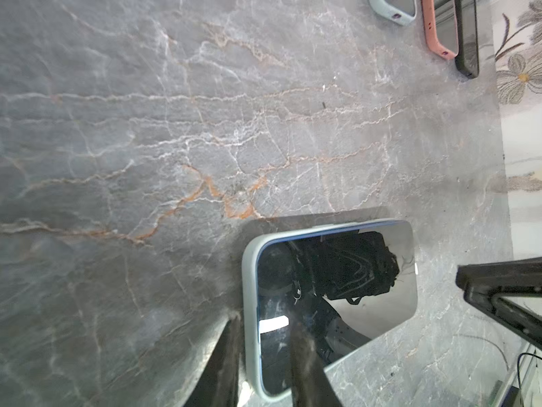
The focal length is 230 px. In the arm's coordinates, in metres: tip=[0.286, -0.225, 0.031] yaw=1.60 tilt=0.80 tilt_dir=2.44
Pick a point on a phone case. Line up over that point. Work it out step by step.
Phone case: at (249, 317)
Going straight down, the gripper lands at: (247, 321)
Gap right in the picture ≈ 0.002 m
Gap up in the picture ≈ 0.000 m
Picture right, in the arm's axes = (cos(yaw), sin(yaw)) = (cos(1.60), sin(1.60)) = (-0.029, 1.000)
Picture up, in the arm's axes = (-sin(yaw), cos(yaw)) = (-1.000, -0.029)
Move = gap right × picture right + gap up × picture up = 0.002 × (-0.029, 1.000) + 0.000 × (-1.000, -0.029) = (0.000, 0.002) m
Goal = tip + move = (0.286, -0.225) + (0.000, 0.002) = (0.286, -0.223) m
Length of the move = √(0.000² + 0.002²) = 0.002 m
Lined up already (within 0.02 m)? 0.002 < 0.02, so yes
